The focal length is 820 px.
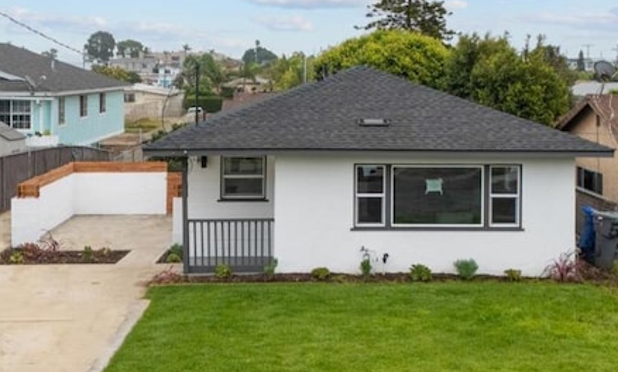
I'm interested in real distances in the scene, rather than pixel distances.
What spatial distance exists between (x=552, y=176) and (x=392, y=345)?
5.47 metres

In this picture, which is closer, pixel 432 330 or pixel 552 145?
pixel 432 330

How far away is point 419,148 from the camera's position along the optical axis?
519 inches

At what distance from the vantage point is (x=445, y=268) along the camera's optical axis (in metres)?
13.6

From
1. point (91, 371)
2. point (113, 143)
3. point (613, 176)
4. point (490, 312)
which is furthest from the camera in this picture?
point (113, 143)

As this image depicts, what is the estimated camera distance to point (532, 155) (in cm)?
1326

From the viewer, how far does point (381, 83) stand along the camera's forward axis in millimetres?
16267

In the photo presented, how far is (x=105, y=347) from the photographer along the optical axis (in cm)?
1010

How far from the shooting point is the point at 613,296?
12052mm

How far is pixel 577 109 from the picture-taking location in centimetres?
2041

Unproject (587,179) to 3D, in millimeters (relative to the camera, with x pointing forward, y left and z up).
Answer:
(19997, -6913, 154)

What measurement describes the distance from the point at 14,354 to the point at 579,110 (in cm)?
1516

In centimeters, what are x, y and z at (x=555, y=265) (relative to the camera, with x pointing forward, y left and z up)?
(1355, -412, -134)

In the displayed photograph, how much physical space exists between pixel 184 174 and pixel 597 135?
10346 millimetres

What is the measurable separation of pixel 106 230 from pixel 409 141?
8522 mm

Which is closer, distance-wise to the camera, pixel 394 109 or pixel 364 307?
pixel 364 307

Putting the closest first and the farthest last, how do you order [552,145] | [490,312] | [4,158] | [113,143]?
[490,312] → [552,145] → [4,158] → [113,143]

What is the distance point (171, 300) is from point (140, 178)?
33.0 ft

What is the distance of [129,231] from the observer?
739 inches

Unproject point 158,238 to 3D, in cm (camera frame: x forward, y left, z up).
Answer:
(1772, 317, -112)

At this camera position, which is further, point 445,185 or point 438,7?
point 438,7

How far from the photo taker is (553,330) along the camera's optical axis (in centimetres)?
1009

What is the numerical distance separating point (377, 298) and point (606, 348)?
3.57 metres
